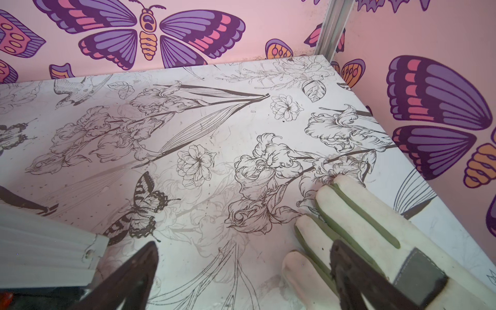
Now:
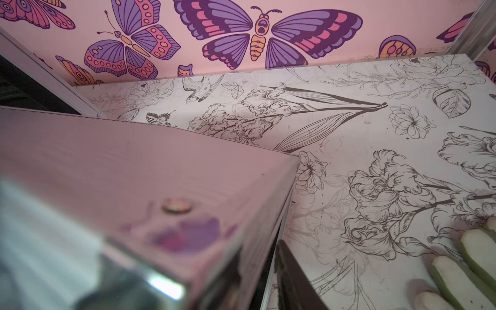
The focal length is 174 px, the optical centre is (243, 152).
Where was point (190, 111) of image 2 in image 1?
[60, 117]
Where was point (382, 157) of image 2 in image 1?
[264, 140]
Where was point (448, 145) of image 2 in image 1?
[311, 123]
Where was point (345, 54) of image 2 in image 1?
[238, 54]
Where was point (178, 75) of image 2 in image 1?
[52, 77]
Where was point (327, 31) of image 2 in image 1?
[217, 32]
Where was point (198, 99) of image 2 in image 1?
[74, 103]
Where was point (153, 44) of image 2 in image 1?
[1, 37]
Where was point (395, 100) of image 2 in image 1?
[276, 91]
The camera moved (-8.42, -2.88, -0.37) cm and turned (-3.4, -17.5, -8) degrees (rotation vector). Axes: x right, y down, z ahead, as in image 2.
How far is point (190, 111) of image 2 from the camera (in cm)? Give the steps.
Same point in image 1: (60, 117)
Lens distortion: small
Corrected for the turn = (60, 117) rotated by (3.4, 17.5, 8) degrees = (150, 98)
Shift in x = 150 - 190 = -40 px
Pixels from centre = 150 - 243 = -93 px
Depth = (focal length * move right - pixels from centre * move ahead) / shift = (174 * (-8.42) - (-93) * (-0.37)) / (-40) = (-1465.08 - 34.41) / (-40) = -1499.49 / (-40) = 37.5 cm
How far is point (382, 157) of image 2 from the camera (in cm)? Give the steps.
Same point in image 1: (264, 140)
Lens distortion: small
Corrected for the turn = (264, 140) rotated by (3.4, 17.5, 8) degrees = (324, 135)
Shift in x = 324 - 382 = -58 px
Pixels from centre = 324 - 243 = 81 px
Depth = (focal length * move right - pixels from centre * move ahead) / shift = (174 * (-8.42) - 81 * (-0.37)) / (-58) = (-1465.08 - (-29.97)) / (-58) = -1435.11 / (-58) = 24.7 cm
